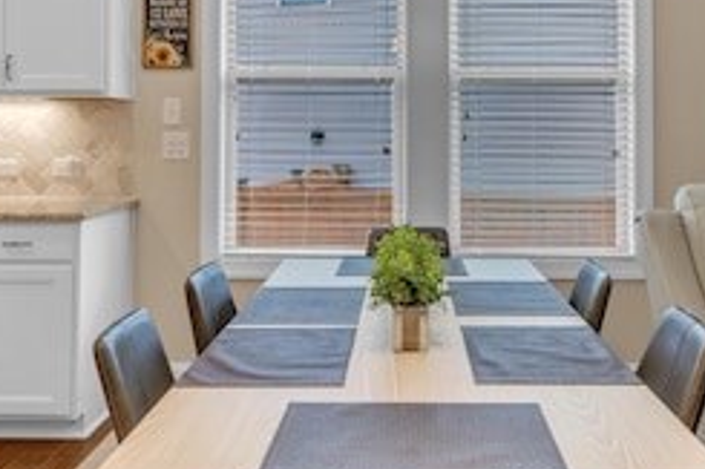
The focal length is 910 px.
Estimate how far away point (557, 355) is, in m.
1.95
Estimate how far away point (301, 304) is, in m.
2.46
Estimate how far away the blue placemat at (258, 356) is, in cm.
193.3
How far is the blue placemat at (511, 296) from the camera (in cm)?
253.9
